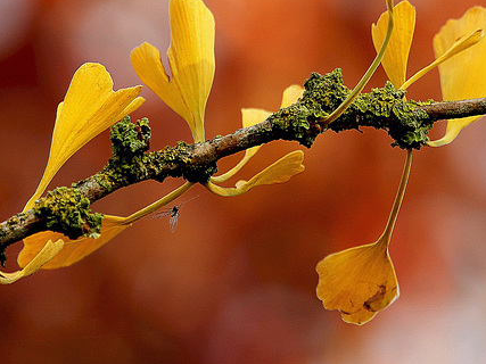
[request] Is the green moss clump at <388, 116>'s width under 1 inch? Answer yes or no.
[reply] Yes.
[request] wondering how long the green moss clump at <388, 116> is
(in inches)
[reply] Approximately 0.8 inches.
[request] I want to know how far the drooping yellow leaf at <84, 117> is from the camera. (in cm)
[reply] 20.2 centimeters or so.
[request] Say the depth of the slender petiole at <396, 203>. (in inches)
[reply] The depth is 8.5 inches.
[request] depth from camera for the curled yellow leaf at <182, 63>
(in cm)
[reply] I'd say 20.7 centimeters.
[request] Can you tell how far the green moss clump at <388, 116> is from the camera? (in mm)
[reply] Roughly 205 millimeters.
